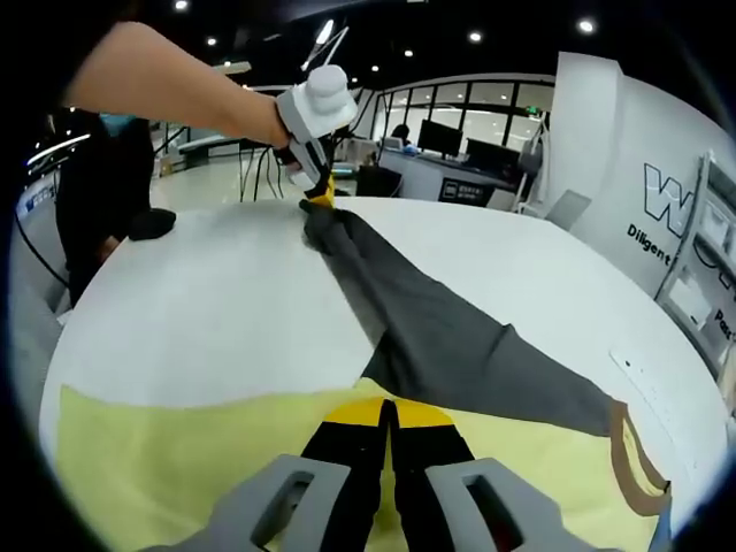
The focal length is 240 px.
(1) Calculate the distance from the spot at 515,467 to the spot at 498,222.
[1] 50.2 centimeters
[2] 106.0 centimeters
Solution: 1
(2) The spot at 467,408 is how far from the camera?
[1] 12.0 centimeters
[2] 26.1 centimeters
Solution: 1
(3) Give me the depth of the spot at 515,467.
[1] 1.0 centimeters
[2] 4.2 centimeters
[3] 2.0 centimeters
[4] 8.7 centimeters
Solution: 4
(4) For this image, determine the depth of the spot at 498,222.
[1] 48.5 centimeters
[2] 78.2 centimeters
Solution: 1
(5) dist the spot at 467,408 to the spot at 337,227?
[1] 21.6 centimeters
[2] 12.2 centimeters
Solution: 1
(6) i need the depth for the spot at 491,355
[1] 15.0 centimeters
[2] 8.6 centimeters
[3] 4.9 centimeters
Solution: 1
